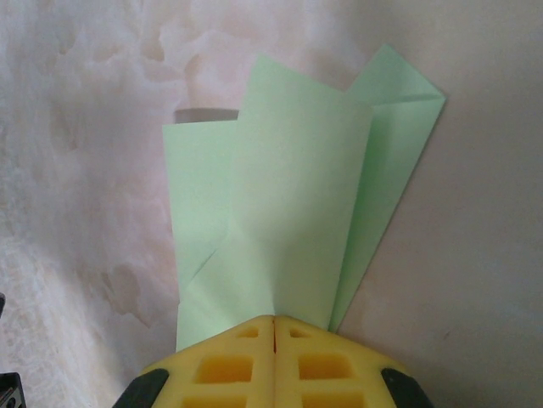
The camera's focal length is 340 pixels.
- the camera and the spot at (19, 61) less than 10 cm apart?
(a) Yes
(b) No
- (b) No
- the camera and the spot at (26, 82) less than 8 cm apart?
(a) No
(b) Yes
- (a) No
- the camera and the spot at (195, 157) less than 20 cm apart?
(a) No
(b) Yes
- (b) Yes
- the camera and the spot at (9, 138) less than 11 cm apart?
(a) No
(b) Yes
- (a) No
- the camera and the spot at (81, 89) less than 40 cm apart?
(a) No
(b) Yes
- (b) Yes
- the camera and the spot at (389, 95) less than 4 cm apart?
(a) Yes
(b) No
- (b) No
